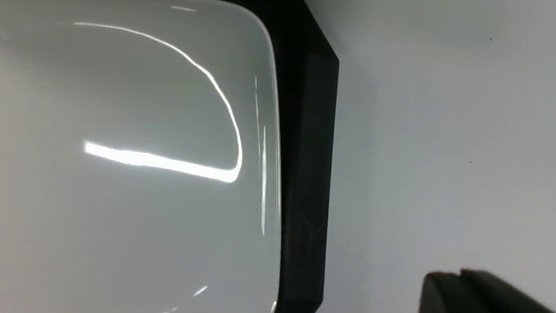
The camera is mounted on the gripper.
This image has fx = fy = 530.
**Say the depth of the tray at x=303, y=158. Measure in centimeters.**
Somewhere near 35.8 centimeters.

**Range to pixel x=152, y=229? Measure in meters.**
Roughly 0.340 meters.

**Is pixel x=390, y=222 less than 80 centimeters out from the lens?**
yep

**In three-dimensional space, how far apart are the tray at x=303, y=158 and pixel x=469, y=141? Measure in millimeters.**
Roughly 158 millimeters.

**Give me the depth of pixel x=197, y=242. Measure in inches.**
13.6 inches or so.

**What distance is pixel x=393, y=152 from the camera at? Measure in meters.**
Estimated at 0.415 meters.

